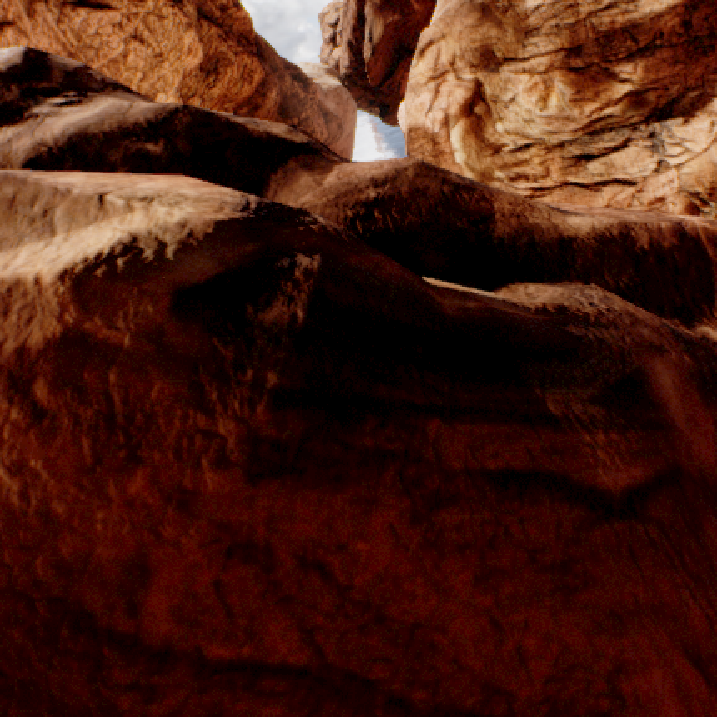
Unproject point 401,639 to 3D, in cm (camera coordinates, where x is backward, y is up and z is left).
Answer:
(-244, -117, -20)

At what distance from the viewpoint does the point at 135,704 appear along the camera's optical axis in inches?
93.5

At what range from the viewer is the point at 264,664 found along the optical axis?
2472 millimetres

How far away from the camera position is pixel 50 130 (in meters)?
5.93

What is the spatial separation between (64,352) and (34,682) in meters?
1.28

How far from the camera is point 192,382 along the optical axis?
7.98 feet

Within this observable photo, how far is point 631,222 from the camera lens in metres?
6.13

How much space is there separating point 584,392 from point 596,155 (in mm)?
23224

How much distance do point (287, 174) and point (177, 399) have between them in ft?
15.0

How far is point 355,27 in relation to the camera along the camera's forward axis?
148ft

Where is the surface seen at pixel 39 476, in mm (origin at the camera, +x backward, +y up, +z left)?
(-2477, -461, 1300)

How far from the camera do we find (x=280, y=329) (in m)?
2.36

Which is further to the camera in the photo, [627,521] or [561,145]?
[561,145]

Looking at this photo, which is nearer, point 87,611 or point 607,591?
point 87,611

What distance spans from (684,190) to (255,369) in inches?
956

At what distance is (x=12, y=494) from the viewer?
2.49 m

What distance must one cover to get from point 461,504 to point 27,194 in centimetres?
275

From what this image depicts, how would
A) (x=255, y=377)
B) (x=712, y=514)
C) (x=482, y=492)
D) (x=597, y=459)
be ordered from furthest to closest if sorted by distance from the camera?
(x=712, y=514) > (x=597, y=459) > (x=482, y=492) > (x=255, y=377)

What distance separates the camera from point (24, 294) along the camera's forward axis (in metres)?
2.61

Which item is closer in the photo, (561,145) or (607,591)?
(607,591)

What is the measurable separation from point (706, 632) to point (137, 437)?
320 centimetres

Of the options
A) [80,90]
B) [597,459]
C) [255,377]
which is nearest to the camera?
[255,377]

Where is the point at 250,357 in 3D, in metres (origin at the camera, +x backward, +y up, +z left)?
(-2.39, 0.02, 0.45)
